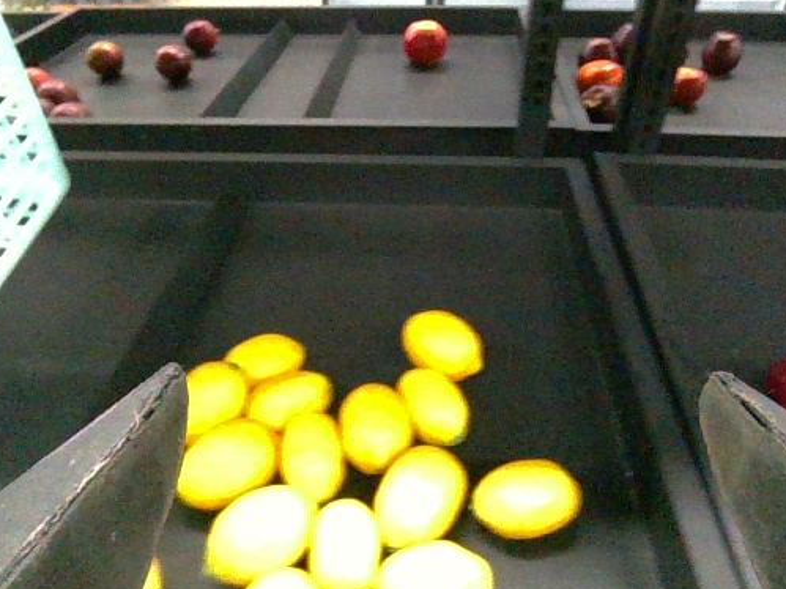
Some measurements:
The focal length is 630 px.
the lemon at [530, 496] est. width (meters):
0.058
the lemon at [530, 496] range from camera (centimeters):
48.8
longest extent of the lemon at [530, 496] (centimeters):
9.0
